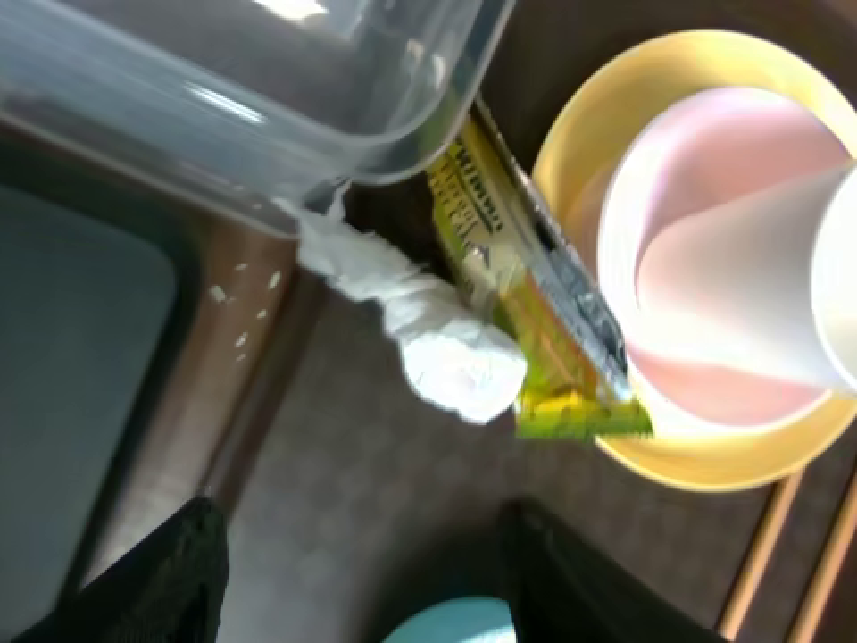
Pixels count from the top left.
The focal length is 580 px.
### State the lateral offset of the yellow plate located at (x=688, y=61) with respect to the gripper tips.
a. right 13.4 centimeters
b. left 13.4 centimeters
a. right 13.4 centimeters

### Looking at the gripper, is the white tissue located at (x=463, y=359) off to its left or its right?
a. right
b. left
a. right

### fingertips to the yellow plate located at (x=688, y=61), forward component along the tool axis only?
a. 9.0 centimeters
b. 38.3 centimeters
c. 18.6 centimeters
c. 18.6 centimeters

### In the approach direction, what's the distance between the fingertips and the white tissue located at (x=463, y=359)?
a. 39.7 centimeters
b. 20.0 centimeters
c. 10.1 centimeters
c. 10.1 centimeters

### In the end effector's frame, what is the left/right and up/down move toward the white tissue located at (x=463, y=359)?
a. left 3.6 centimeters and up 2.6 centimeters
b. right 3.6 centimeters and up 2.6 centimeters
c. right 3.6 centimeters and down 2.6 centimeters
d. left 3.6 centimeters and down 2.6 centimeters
c. right 3.6 centimeters and down 2.6 centimeters

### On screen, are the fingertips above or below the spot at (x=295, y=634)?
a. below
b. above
b. above

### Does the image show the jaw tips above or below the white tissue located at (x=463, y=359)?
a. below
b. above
a. below

